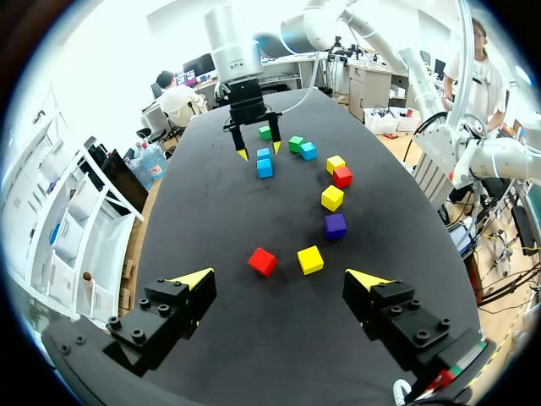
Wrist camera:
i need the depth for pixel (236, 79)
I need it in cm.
27.4
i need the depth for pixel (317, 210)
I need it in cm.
33.0
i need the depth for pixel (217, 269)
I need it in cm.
28.5
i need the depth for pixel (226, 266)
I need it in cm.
28.6
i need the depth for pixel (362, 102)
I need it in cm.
169.0
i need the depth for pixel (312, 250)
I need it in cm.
25.6
